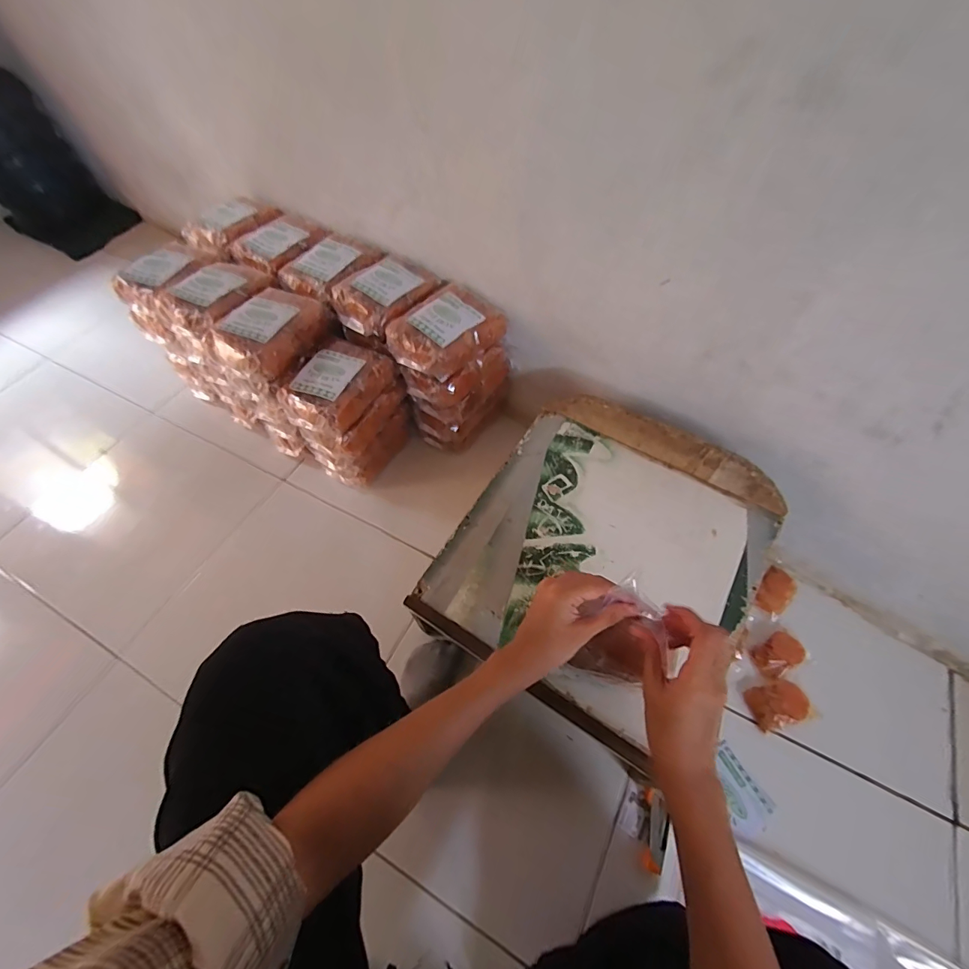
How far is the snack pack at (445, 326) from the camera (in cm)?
75.7
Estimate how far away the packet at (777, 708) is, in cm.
65.9
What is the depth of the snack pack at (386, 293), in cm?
79.4
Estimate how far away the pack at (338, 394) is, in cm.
76.1
